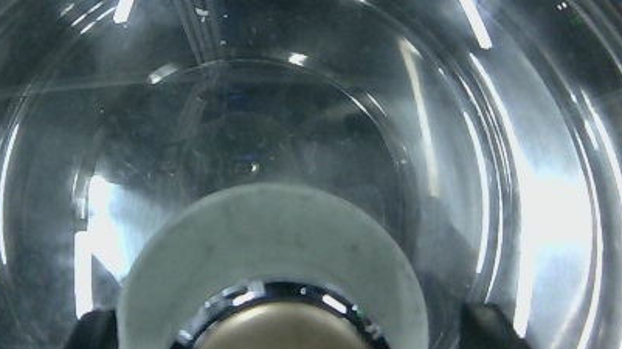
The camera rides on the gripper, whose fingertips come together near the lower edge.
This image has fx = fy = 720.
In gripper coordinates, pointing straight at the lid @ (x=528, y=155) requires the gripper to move up.
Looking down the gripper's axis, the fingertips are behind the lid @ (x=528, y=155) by 8 centimetres.
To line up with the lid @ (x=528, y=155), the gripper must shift right.
